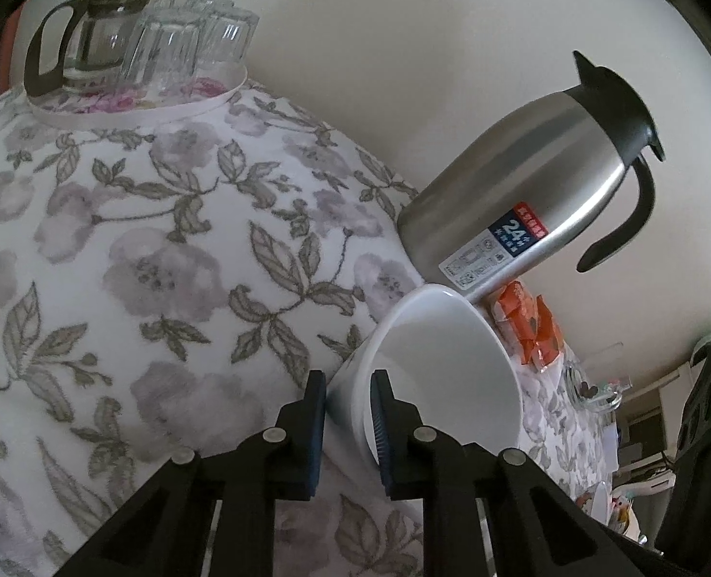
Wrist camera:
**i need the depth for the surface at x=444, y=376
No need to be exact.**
17 cm

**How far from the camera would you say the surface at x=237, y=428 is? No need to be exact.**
12 cm

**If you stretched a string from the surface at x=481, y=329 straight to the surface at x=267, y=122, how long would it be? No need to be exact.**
28 cm

